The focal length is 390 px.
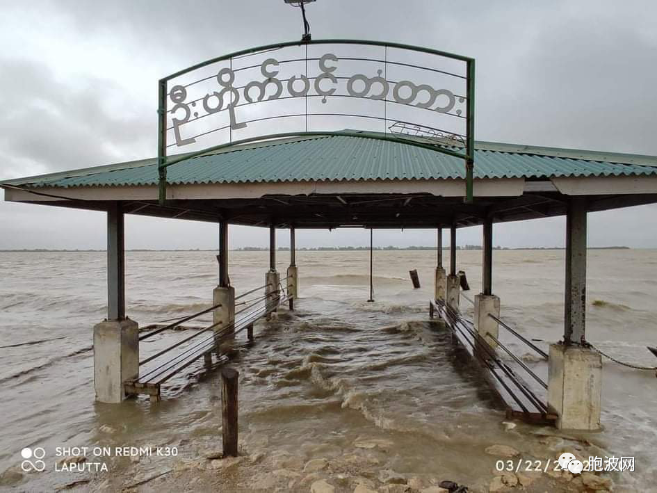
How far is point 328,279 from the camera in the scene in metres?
33.0

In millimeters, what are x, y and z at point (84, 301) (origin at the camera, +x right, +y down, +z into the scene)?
(-13992, 3149, 22078)

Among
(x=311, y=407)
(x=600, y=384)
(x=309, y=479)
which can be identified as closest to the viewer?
(x=309, y=479)

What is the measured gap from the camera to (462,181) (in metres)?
5.27

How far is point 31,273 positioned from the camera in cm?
4291

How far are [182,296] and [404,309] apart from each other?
1445 centimetres

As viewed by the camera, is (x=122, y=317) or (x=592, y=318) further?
(x=592, y=318)

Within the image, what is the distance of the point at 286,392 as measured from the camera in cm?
738

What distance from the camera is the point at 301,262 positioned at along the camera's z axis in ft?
209

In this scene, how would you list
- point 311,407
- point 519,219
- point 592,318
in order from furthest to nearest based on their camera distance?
point 592,318, point 519,219, point 311,407

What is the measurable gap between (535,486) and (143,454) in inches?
191

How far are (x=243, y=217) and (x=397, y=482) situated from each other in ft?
30.0

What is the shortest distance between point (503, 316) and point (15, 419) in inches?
648

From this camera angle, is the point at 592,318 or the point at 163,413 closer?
the point at 163,413

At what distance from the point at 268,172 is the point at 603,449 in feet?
20.0

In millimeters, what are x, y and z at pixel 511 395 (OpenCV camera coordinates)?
(2985, 2428, 6285)

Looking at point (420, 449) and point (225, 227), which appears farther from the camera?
point (225, 227)

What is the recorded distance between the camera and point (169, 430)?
18.9 ft

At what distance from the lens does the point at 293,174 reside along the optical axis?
5773 mm

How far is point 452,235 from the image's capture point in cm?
1484

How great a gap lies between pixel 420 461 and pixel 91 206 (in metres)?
6.97

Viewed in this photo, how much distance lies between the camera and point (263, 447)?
5.27m

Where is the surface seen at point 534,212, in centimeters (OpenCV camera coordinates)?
(464, -77, 866)
